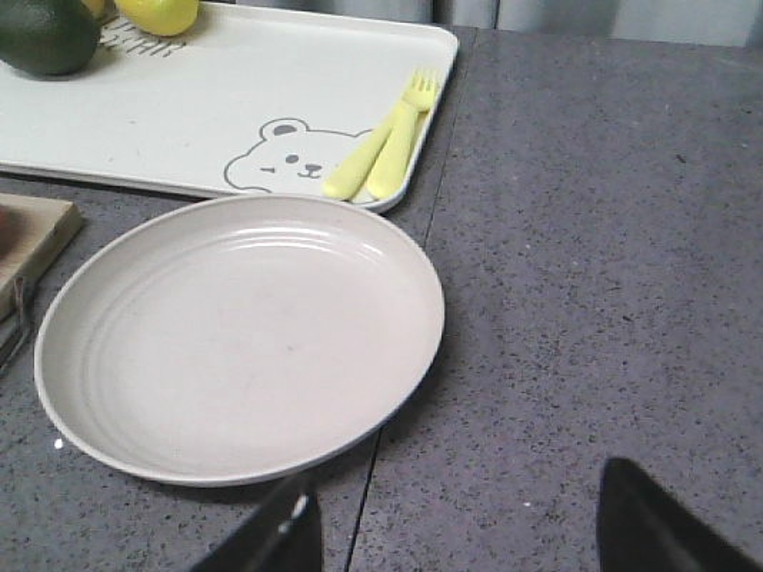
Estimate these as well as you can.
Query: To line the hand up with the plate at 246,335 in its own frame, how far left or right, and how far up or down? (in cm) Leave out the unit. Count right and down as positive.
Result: (-11.4, 6.6)
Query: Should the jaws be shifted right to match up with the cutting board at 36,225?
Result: No
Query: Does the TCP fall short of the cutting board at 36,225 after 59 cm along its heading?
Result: No
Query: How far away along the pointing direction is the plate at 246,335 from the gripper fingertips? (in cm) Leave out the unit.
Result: 25.8
